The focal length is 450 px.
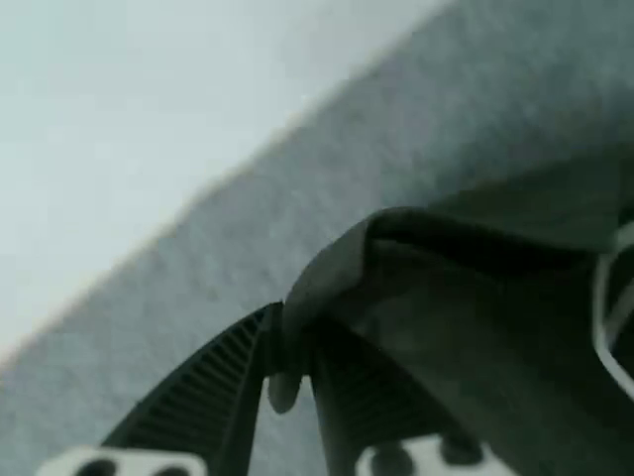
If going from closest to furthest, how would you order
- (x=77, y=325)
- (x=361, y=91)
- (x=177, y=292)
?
(x=361, y=91)
(x=177, y=292)
(x=77, y=325)

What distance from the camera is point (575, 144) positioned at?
0.223 meters

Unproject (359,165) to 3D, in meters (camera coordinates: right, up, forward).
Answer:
(0.027, 0.046, 0.280)

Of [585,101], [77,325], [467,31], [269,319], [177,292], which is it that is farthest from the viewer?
[77,325]

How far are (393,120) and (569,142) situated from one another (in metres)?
0.097

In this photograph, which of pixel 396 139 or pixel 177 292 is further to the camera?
pixel 177 292

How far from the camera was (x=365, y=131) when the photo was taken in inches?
11.23

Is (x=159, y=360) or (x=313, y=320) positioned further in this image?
(x=159, y=360)

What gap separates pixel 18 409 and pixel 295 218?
0.305 meters

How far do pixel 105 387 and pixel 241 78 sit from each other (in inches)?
9.83

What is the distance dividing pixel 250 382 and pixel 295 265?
0.183 m

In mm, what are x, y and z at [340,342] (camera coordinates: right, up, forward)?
(6, -27, 116)

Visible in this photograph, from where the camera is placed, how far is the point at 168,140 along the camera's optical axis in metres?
0.323

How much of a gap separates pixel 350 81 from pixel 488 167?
116mm

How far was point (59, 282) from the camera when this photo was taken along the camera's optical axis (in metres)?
0.385

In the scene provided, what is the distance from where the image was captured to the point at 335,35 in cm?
30.0

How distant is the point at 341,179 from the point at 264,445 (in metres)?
0.164

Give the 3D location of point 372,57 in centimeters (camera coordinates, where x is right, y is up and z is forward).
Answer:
(3.8, 12.1, 30.0)

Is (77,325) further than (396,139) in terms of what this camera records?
Yes

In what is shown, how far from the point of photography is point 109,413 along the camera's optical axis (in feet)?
1.085

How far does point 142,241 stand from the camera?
367mm

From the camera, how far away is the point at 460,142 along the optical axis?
9.95 inches

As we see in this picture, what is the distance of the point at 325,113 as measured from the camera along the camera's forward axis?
307 millimetres
